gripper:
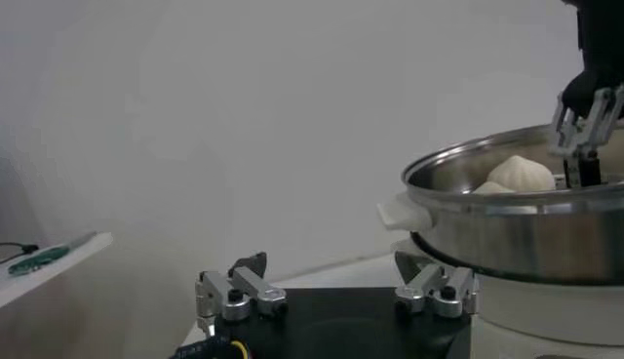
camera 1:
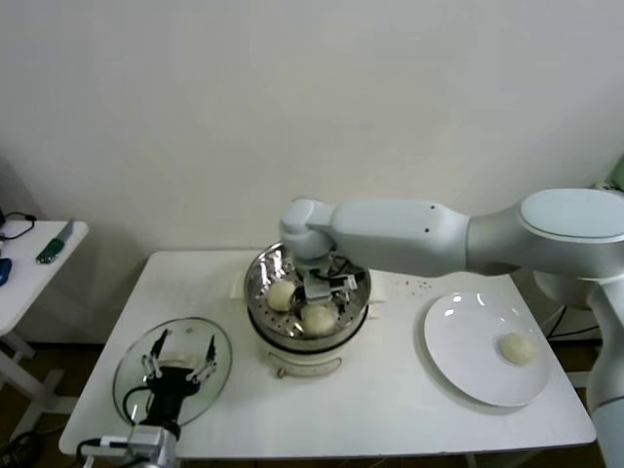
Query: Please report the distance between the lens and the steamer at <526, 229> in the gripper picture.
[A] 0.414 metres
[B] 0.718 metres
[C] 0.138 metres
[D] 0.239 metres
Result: [D]
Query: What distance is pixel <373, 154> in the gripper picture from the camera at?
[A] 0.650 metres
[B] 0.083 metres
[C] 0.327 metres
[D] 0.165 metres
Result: [A]
